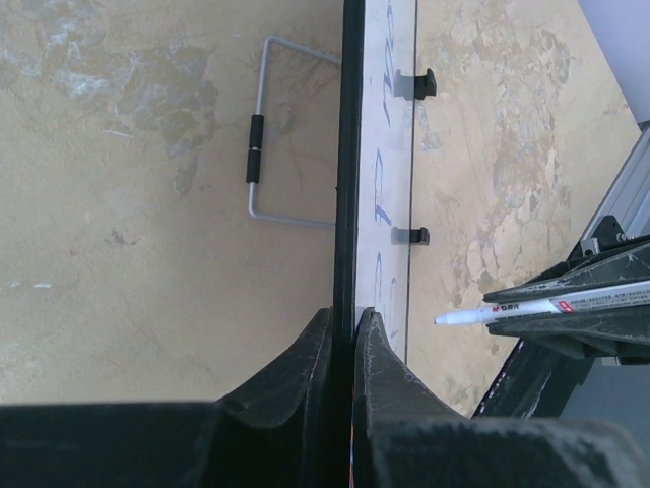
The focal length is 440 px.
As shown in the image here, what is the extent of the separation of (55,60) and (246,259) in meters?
0.186

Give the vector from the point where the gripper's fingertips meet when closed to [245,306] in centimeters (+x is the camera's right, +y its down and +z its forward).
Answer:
(-7.0, 2.4, 21.0)

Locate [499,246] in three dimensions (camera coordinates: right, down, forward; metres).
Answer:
(0.201, 0.003, 0.484)

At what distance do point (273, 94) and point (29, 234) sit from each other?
20.4 cm

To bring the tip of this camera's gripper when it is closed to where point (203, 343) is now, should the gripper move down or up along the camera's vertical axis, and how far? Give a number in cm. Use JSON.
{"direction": "down", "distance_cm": 5.0}

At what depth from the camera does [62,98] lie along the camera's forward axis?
0.312 metres

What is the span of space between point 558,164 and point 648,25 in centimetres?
23.4

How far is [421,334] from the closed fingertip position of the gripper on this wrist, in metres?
0.306

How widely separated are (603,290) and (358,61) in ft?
0.553

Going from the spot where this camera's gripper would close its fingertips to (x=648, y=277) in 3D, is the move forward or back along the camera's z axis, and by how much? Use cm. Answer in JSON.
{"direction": "forward", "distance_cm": 5.1}

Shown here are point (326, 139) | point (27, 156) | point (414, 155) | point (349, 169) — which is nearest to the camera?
point (349, 169)

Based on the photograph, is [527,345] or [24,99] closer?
[24,99]

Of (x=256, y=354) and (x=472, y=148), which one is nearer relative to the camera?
(x=256, y=354)

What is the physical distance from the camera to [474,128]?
0.474 meters

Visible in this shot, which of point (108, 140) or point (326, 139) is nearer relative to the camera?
point (108, 140)

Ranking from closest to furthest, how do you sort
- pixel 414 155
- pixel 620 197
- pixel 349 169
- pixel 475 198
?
pixel 349 169 < pixel 414 155 < pixel 475 198 < pixel 620 197

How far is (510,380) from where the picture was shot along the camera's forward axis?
1.575 feet

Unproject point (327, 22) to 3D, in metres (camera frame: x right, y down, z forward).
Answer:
(0.003, -0.201, 0.399)

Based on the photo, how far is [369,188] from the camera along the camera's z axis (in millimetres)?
134

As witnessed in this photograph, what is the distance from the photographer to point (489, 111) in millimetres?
484

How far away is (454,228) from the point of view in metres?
0.456

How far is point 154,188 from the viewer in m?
0.333

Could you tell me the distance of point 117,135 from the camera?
0.325 metres

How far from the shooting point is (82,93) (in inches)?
12.46

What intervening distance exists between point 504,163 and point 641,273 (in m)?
0.317

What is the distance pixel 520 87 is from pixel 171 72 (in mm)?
396

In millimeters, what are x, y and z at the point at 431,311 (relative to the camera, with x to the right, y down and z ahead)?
(110, 69, 439)
